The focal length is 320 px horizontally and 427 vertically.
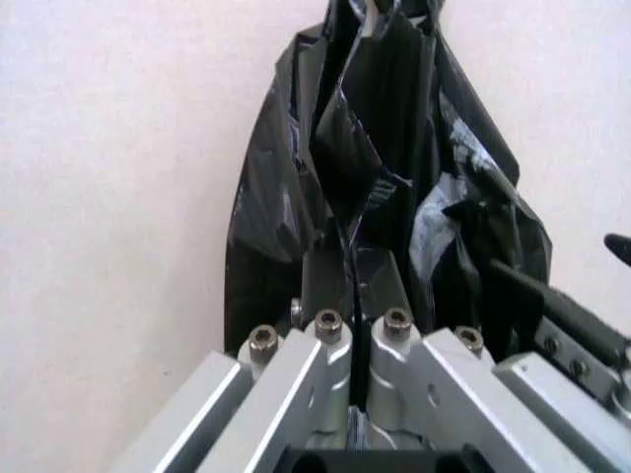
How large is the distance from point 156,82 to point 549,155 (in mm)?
415

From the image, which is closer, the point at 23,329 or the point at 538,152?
the point at 23,329

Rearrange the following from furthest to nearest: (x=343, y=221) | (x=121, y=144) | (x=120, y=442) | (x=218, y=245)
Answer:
(x=120, y=442), (x=218, y=245), (x=121, y=144), (x=343, y=221)

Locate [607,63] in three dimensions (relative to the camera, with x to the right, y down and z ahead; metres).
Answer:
(0.315, -0.140, 0.340)

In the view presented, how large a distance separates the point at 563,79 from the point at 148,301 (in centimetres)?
46.2

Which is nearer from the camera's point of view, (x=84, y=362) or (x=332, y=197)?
(x=332, y=197)

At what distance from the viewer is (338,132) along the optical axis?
0.140 m

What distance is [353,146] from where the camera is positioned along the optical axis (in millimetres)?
140

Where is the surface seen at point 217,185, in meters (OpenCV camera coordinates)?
(-0.087, -0.036, 0.289)

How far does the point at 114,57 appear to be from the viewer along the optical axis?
0.767 ft

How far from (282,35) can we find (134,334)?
26.1cm

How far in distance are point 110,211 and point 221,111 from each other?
0.116 metres

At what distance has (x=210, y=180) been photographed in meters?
0.286

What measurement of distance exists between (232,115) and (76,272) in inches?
7.00

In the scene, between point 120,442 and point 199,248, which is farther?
point 120,442

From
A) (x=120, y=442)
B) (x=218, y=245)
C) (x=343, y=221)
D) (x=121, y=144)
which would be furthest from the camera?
(x=120, y=442)

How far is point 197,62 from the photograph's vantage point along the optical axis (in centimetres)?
24.8

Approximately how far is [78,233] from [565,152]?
0.513 metres

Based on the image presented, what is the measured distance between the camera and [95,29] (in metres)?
0.225

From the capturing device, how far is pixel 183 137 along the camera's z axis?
0.874ft

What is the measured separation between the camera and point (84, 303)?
0.980 ft

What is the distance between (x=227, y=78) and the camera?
25.8 cm

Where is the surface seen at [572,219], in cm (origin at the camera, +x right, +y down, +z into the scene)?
(34.0, -1.9, 41.5)
